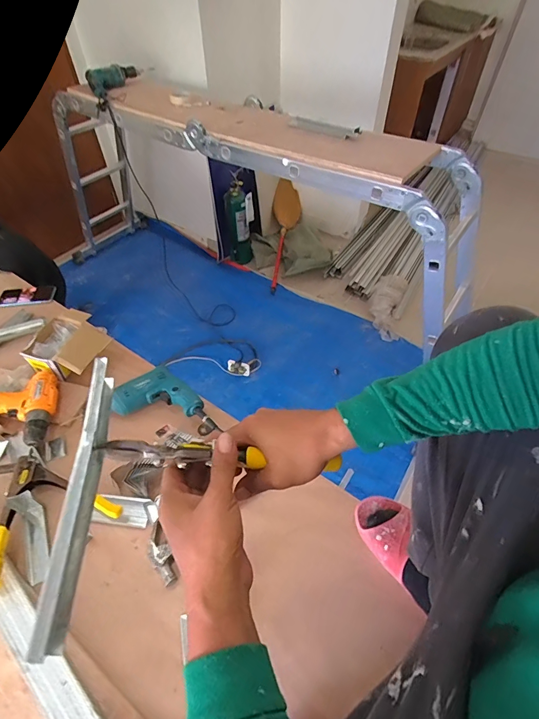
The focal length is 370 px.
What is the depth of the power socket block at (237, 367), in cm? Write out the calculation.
Edge pixels: (227, 366), (250, 371)
Physical size ≈ 11.7 cm
Size in pixels = √((250 − 227)² + (371 − 366)²) = 24 px
Distance from the camera = focal length × physical size ÷ size in pixels = 370 × 11.7 ÷ 24 = 180.4 cm
